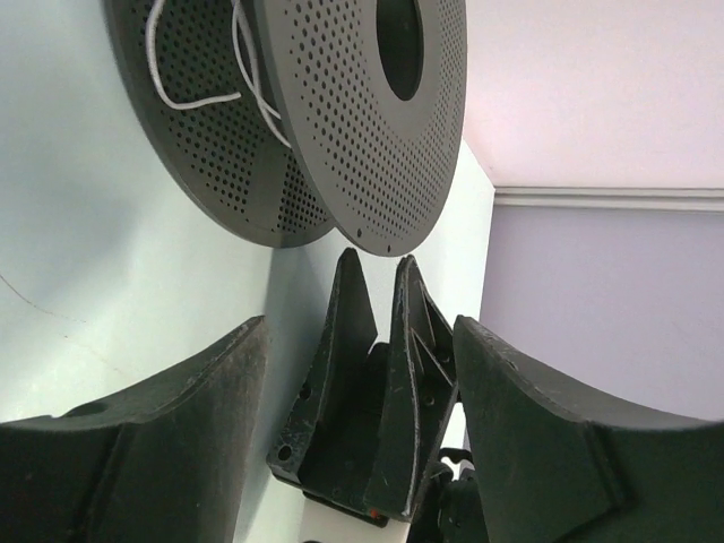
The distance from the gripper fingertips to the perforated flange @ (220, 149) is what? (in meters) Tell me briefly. The perforated flange @ (220, 149) lies roughly 0.100 m from the fingertips.
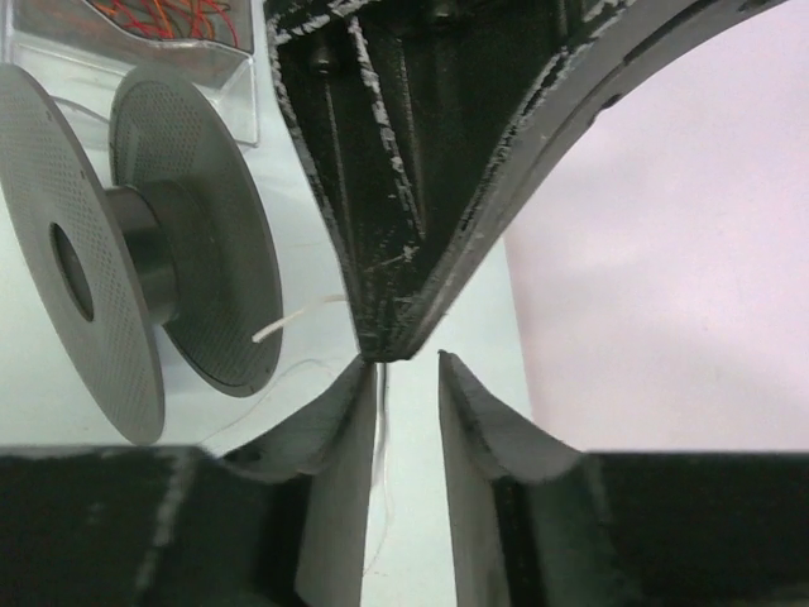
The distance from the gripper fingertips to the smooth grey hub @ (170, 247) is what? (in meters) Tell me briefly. The smooth grey hub @ (170, 247) lies roughly 0.173 m from the fingertips.
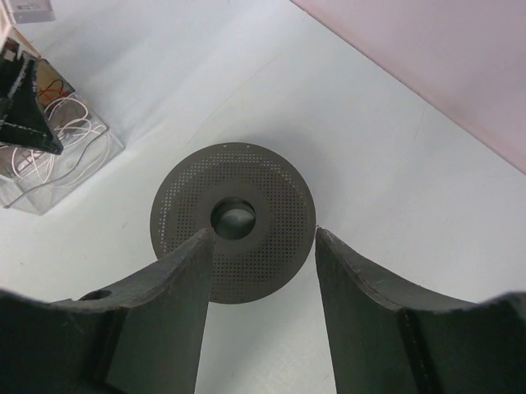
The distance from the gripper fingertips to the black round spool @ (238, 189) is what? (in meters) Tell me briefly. The black round spool @ (238, 189) lies roughly 0.254 m from the fingertips.
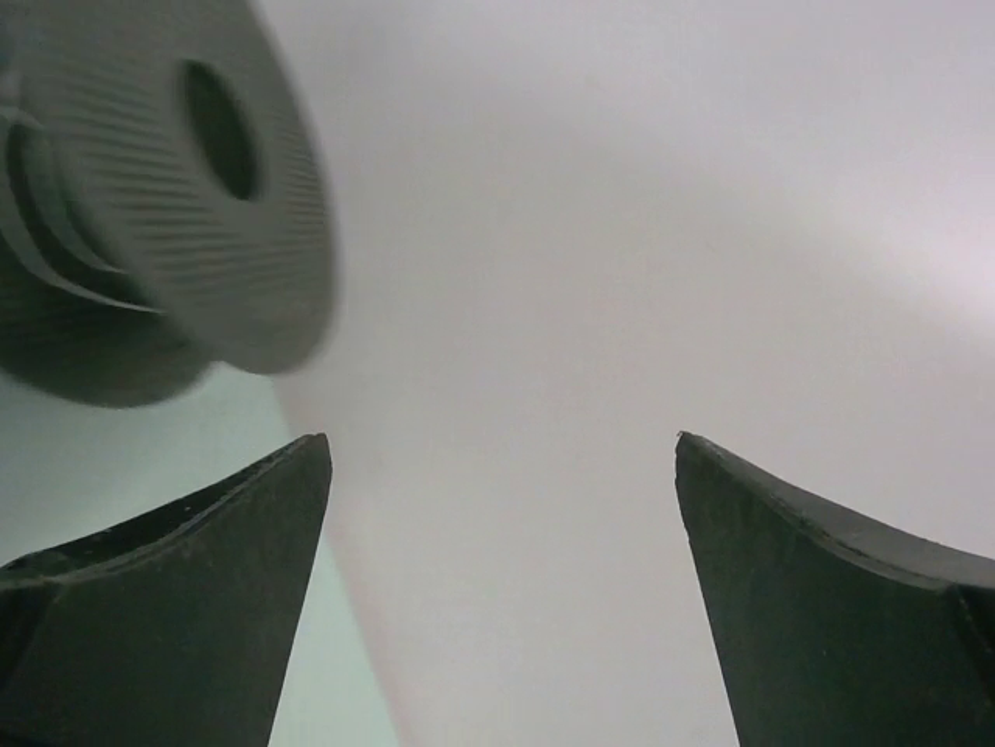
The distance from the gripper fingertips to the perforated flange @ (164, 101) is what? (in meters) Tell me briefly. The perforated flange @ (164, 101) lies roughly 0.173 m from the fingertips.
